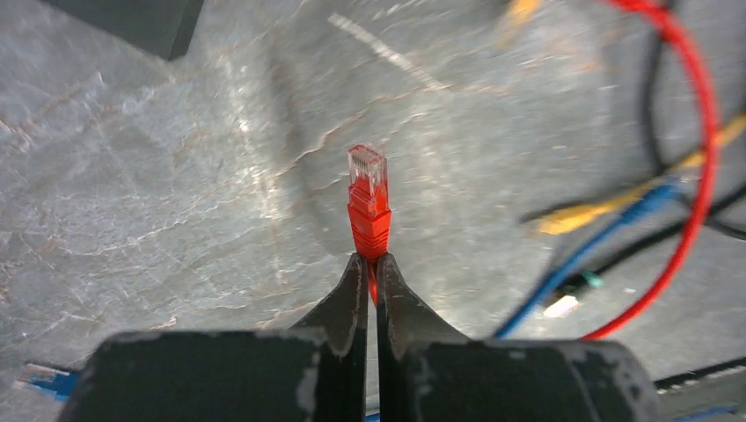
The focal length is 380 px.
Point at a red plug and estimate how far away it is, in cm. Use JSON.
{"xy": [369, 210], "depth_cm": 12.2}
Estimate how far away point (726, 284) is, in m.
0.312
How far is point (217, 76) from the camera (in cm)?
16.7
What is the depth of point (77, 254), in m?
0.190
